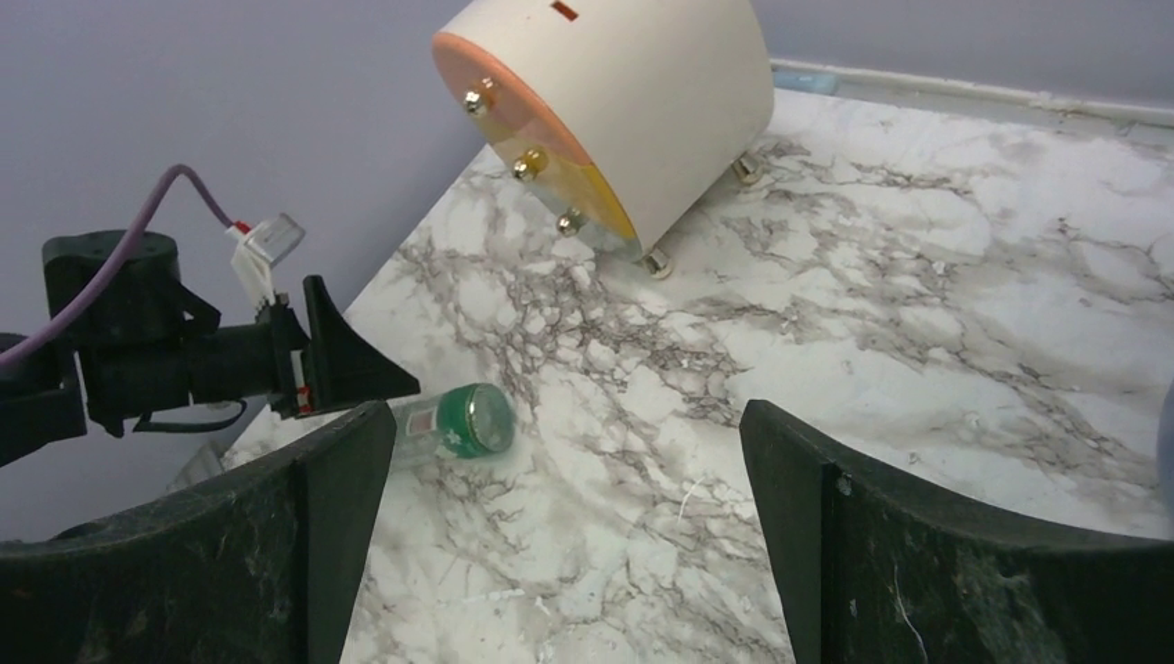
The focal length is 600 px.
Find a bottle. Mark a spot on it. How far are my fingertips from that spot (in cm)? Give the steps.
Where the fingertips would meet: at (563, 410), depth ≈ 14.9 cm
Bottle: at (454, 425), depth ≈ 50.6 cm
Ahead = object depth − fingertip depth = 50.6 − 14.9 = 35.7 cm
Right of the fingertips ≈ -10.9 cm
Down from the fingertips ≈ 5.7 cm
Straight-line distance = √(ahead² + right² + down²) = √(35.7² + (-10.9)² + 5.7²) = 37.8 cm
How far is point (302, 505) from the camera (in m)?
0.101
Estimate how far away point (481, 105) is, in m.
0.453
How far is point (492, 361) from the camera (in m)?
0.612
